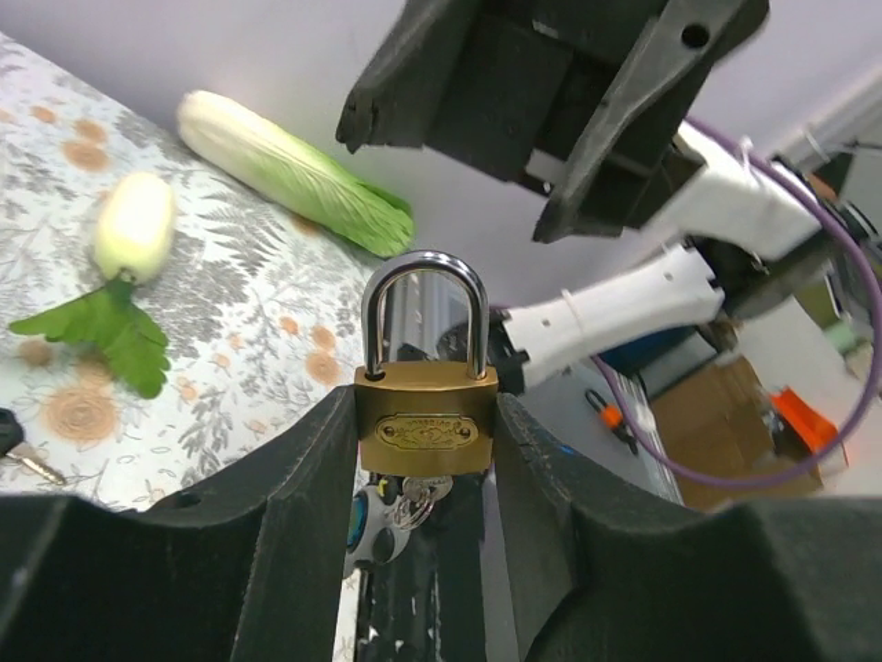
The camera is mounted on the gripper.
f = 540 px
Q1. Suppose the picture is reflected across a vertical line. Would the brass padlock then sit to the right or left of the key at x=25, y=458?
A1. Left

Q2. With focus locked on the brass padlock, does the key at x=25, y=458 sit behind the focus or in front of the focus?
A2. Behind the focus

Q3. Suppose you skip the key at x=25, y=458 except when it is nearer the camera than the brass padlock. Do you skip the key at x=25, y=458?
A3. Yes

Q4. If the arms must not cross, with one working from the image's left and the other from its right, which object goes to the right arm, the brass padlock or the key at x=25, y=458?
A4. The brass padlock

